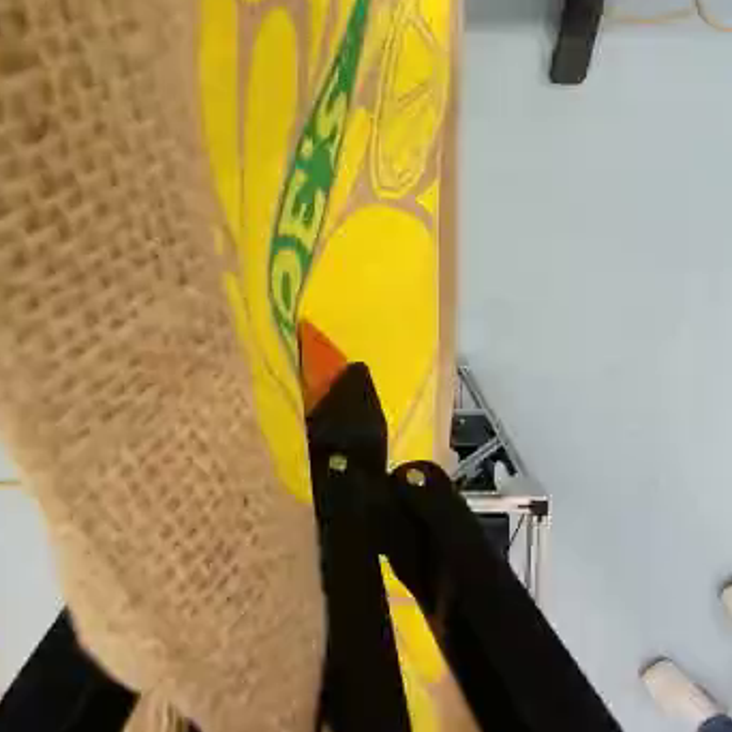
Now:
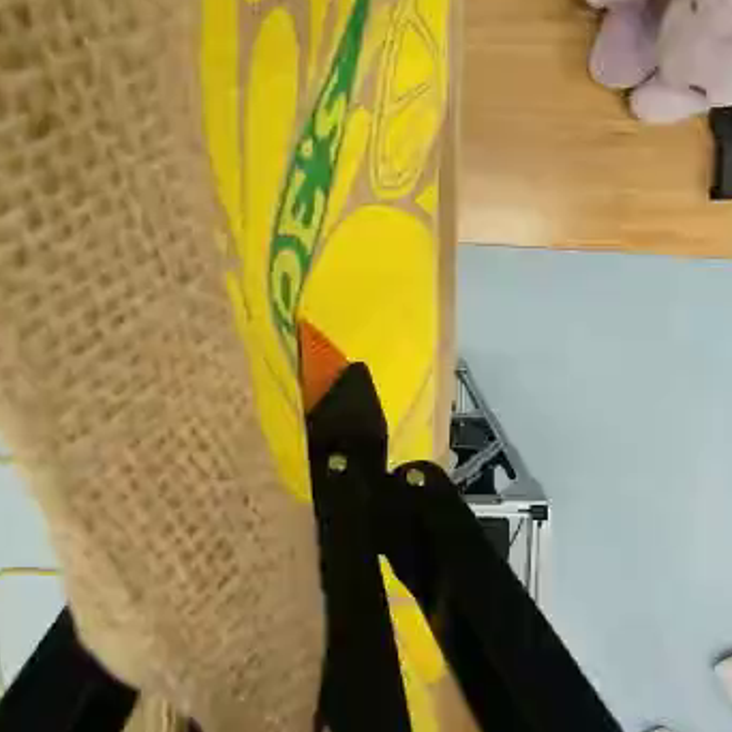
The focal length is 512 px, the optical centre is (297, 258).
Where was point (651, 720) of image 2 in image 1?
[654, 651]
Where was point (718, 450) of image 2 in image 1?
[729, 355]
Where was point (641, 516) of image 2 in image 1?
[648, 426]
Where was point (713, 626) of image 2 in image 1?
[722, 546]
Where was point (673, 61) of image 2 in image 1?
out of view
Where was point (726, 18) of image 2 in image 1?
out of view
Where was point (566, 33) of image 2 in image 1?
out of view
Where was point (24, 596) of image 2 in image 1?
[6, 511]
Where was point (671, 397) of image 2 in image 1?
[681, 297]
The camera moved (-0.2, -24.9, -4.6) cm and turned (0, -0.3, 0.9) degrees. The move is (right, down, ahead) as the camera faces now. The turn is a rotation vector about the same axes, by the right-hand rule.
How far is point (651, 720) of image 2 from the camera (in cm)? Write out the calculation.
Same point in image 1: (654, 651)
Lens distortion: too large to triangulate
Depth: about 133.1 cm
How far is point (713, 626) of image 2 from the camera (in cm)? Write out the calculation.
Same point in image 1: (722, 546)
Lens distortion: too large to triangulate
Depth: about 126.8 cm
